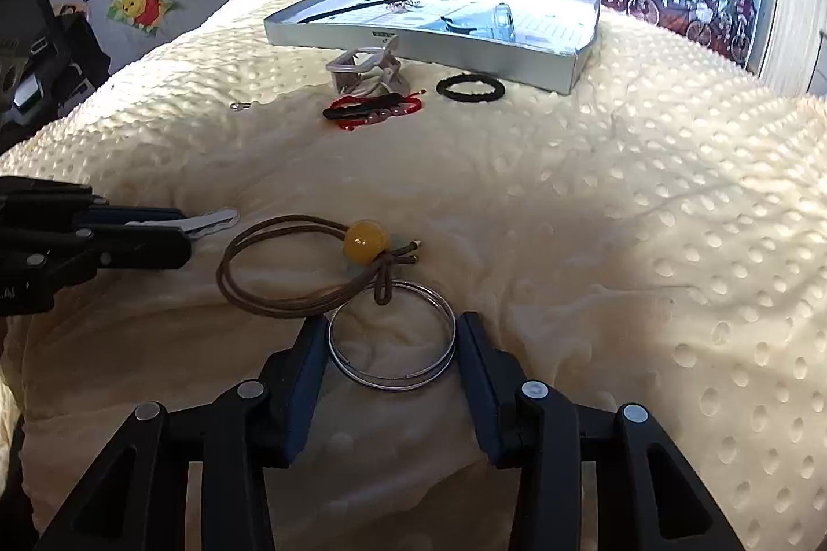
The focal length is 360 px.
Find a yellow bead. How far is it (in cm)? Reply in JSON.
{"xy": [367, 240], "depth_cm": 13.0}
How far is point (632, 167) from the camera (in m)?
0.168
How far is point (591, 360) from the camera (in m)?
0.098
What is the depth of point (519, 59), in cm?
23.5
